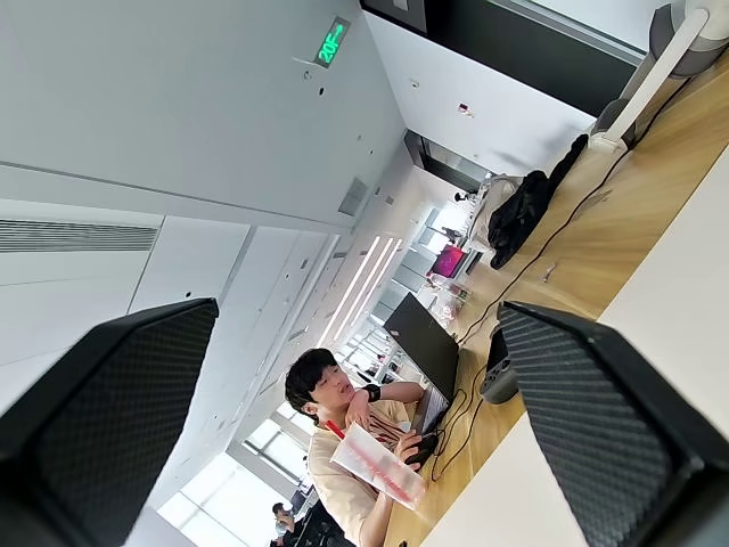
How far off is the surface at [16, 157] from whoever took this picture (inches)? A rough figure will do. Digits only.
54
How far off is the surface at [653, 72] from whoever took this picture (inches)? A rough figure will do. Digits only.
21
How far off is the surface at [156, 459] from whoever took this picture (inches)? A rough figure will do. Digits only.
3
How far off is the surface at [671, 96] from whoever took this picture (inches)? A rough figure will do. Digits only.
23
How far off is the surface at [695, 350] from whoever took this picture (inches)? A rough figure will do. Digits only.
10
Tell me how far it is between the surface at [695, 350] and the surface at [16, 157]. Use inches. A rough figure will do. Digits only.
81
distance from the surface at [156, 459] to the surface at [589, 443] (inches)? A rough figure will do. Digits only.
3
